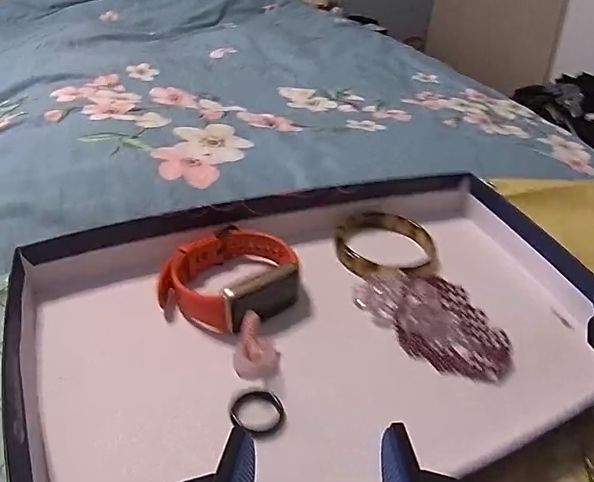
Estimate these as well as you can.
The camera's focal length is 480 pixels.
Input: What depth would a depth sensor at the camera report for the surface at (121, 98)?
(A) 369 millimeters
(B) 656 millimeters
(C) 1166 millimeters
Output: (B)
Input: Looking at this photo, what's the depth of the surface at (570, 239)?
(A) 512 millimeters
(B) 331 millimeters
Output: (B)
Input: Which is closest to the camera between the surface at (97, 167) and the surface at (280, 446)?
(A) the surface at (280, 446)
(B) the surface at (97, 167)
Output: (A)
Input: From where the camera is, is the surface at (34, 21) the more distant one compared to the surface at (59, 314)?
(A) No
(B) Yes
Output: (B)
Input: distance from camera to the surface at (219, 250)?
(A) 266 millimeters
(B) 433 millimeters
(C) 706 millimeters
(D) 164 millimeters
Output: (A)
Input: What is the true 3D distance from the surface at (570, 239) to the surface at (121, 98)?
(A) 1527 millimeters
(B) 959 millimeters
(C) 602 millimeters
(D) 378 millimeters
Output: (C)
